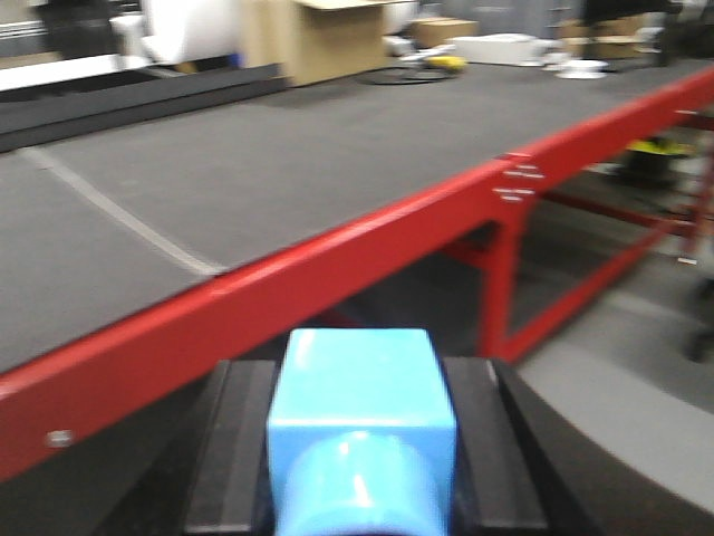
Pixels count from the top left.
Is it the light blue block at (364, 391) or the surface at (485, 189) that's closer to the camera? The light blue block at (364, 391)
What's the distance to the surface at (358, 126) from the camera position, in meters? 1.3 m
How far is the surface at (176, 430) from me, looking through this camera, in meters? 0.1 m
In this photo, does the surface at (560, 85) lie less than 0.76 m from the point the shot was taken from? No
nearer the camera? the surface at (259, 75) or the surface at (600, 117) The surface at (600, 117)
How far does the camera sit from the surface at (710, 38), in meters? 1.8 m
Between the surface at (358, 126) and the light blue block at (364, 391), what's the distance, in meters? 1.2 m
